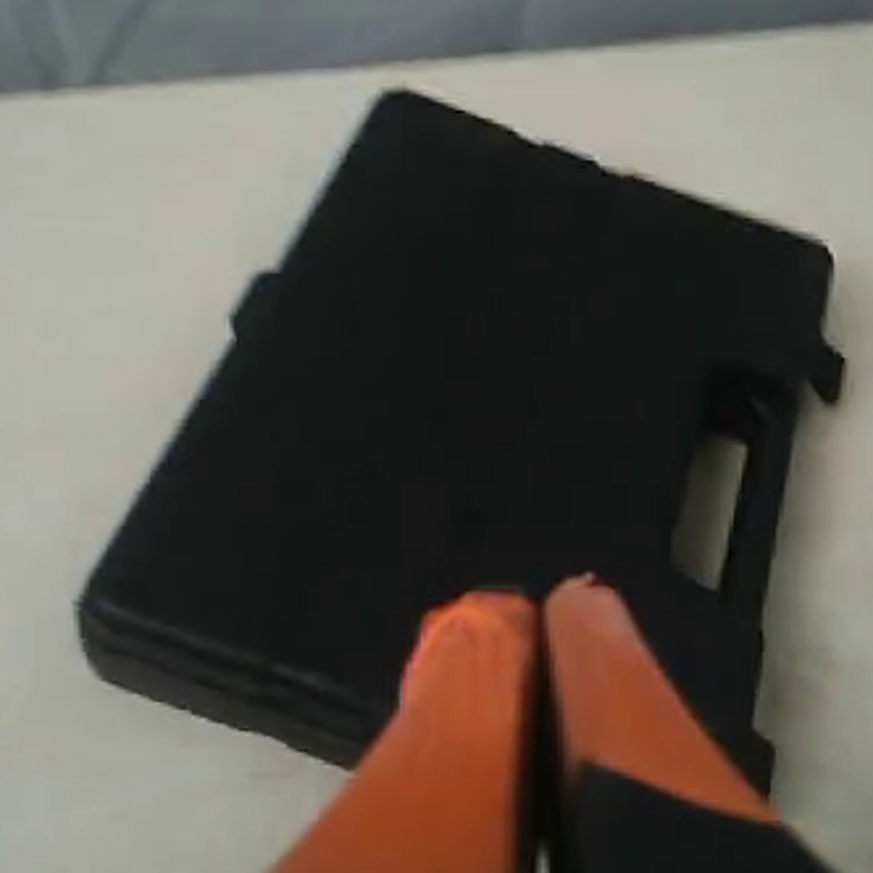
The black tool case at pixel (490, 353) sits 16 inches from the gripper's fingertips.
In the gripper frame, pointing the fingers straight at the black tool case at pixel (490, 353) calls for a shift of 1 inch left and 4 inches down.
